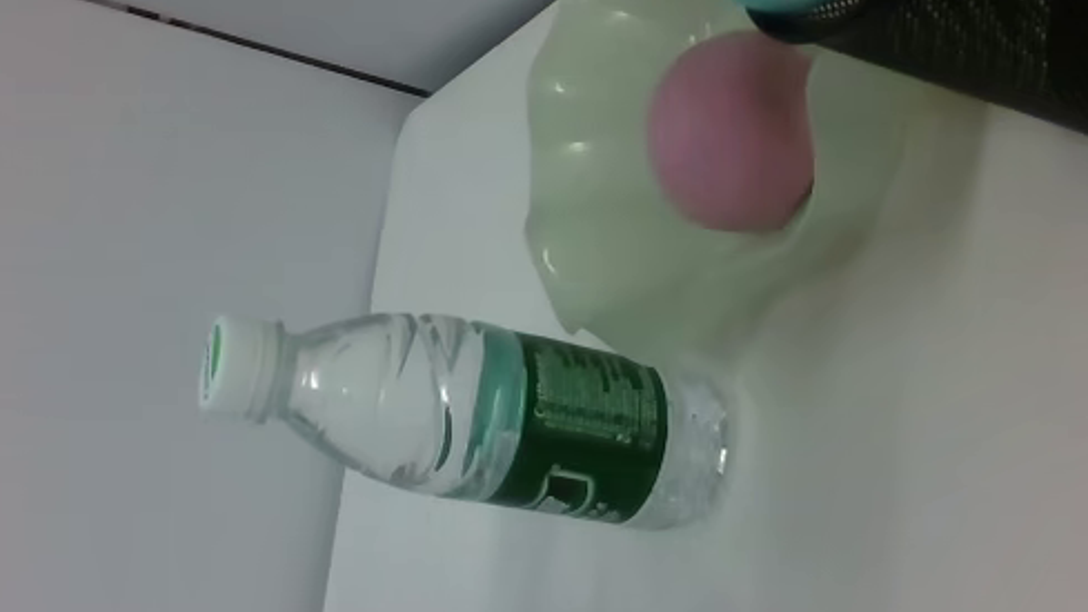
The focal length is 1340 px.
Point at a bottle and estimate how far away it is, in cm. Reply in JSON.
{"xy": [486, 419], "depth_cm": 42.8}
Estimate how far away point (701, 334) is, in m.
0.498
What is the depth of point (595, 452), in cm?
44.1
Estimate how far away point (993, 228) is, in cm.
37.2
